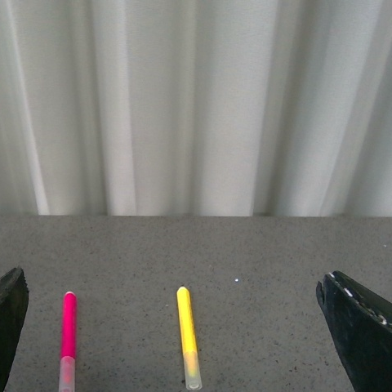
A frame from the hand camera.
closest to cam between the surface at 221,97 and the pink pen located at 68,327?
pink pen located at 68,327

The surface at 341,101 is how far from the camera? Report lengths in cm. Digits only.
52.0

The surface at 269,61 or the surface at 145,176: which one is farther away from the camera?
surface at 145,176

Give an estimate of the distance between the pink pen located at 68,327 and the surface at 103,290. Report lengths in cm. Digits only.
7.7

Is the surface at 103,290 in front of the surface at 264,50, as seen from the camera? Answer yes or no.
yes

